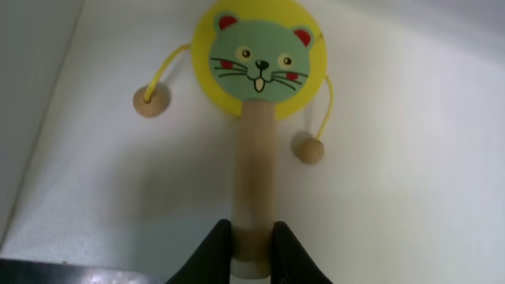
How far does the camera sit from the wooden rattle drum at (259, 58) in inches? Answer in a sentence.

The wooden rattle drum at (259, 58) sits 4.0 inches from the camera.

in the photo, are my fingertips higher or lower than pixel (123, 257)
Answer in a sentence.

In the photo, the fingertips appear higher than pixel (123, 257).

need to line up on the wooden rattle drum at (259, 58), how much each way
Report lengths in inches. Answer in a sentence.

Lining up the fingers on the wooden rattle drum at (259, 58) means moving them 0.1 inches to the right and 2.2 inches up.

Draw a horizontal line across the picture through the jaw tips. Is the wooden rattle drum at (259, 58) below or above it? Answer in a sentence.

The wooden rattle drum at (259, 58) appears above the jaw tips in the picture.

